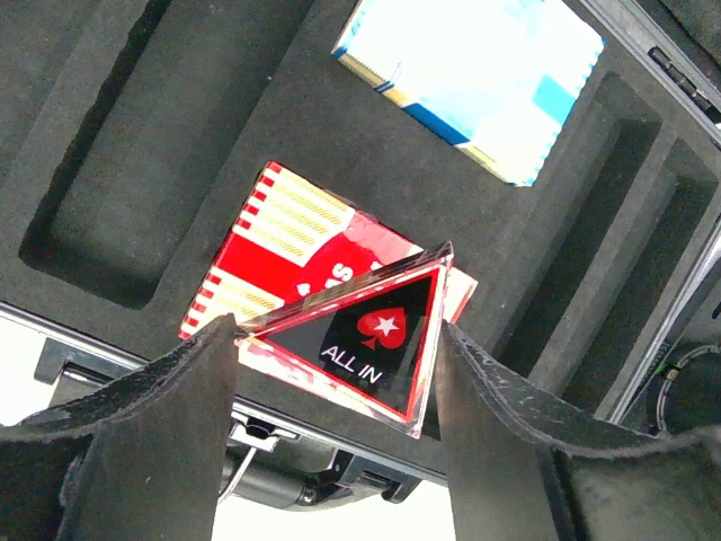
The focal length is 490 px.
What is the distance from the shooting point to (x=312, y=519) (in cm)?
25.8

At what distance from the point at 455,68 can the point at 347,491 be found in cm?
18.3

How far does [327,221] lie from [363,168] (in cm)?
2.6

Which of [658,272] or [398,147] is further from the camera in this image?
[658,272]

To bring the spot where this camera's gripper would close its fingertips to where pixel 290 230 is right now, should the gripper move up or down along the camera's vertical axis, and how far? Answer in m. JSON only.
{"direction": "up", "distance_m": 0.032}

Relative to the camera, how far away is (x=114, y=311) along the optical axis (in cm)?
15.8

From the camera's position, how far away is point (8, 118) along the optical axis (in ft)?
0.519

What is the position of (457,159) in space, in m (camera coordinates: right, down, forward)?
(0.038, -0.043, 0.188)

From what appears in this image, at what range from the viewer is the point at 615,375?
24.2cm

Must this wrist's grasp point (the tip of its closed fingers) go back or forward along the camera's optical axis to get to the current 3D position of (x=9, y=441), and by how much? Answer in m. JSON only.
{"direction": "back", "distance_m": 0.117}

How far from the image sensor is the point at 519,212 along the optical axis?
7.90 inches

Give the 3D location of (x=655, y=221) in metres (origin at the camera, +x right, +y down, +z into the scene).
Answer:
(0.155, -0.026, 0.254)

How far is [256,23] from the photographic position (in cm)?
17.6

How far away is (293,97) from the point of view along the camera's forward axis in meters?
0.164

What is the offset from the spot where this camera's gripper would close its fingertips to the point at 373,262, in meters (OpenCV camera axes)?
(0.011, -0.021, 0.025)

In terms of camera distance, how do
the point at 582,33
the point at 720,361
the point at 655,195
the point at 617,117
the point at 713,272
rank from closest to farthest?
the point at 582,33, the point at 617,117, the point at 655,195, the point at 720,361, the point at 713,272

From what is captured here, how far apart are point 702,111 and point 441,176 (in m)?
0.139

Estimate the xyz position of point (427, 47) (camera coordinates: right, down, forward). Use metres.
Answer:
(0.023, -0.076, 0.167)

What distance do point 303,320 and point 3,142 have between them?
4.67 inches

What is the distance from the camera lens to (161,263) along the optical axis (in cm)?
17.9

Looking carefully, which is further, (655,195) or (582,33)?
(655,195)

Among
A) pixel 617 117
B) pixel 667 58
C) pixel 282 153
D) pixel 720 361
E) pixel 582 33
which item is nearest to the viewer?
pixel 282 153

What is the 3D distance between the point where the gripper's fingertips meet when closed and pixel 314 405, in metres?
0.049

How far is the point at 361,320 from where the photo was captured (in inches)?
5.24

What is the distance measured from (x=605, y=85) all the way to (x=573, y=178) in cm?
4.3

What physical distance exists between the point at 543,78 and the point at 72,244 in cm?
18.2

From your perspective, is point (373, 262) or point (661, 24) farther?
point (661, 24)
